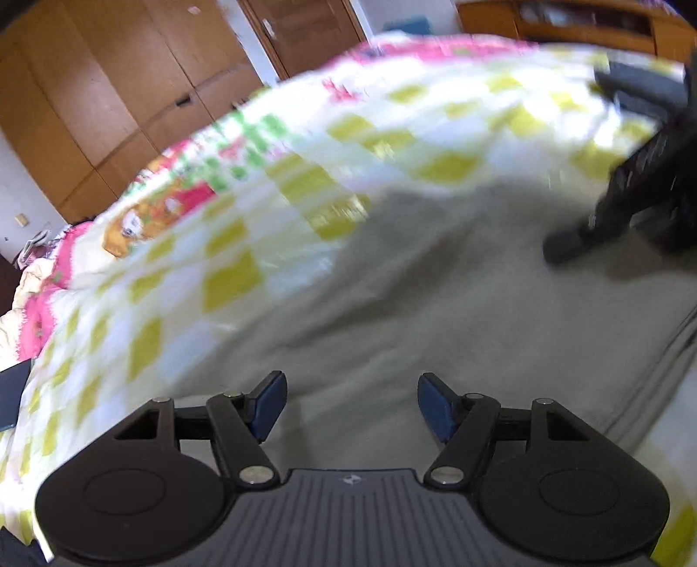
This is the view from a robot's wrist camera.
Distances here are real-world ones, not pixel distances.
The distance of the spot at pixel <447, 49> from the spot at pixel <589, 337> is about 0.929 m.
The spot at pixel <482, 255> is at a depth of 0.198 m.
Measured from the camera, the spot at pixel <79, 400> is 0.265 m away.
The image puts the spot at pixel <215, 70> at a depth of 1.575 m.
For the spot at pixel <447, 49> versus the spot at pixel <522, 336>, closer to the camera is the spot at pixel <522, 336>.
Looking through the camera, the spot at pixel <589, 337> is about 0.130 m away.
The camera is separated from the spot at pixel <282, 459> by 0.151 m.
